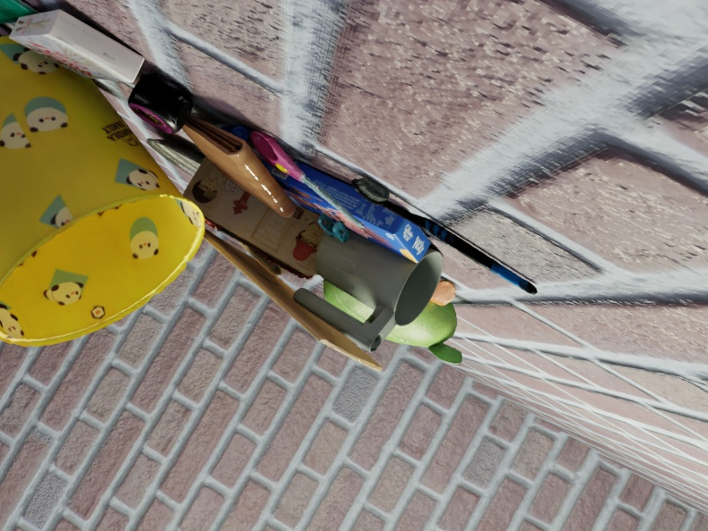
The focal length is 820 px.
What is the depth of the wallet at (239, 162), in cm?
77.9
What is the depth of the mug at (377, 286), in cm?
82.2
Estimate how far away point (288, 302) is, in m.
0.863
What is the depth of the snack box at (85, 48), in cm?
75.1
